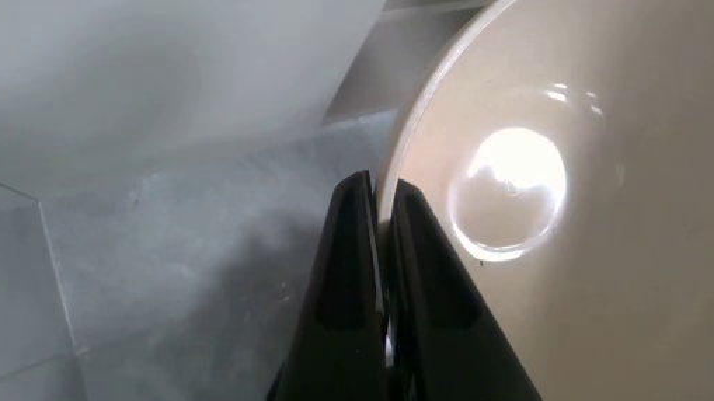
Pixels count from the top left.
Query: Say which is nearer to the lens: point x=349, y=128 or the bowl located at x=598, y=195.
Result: Pretty sure it's the bowl located at x=598, y=195.
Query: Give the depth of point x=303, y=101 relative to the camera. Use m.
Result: Roughly 0.552 metres from the viewpoint.
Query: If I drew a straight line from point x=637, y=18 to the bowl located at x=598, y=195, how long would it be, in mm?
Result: Just about 66 millimetres.
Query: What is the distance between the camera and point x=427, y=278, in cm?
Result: About 8.6 centimetres from the camera.
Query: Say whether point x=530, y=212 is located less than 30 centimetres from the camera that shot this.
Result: Yes
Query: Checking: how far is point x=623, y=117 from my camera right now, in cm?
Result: Its depth is about 16.9 centimetres.
